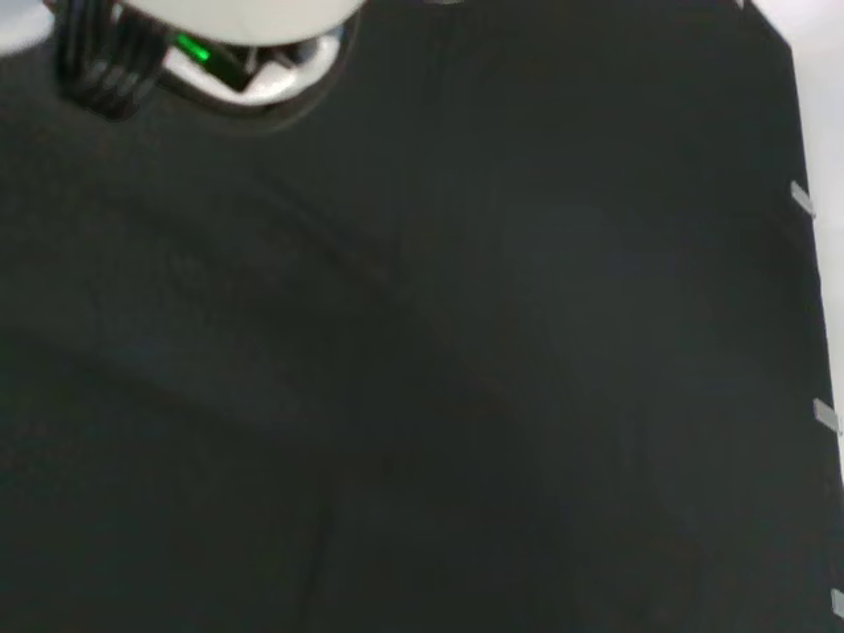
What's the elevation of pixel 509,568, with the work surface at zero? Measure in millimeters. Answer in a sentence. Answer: Its height is 0 millimeters.
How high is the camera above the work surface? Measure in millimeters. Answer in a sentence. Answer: The camera is at 302 millimeters.
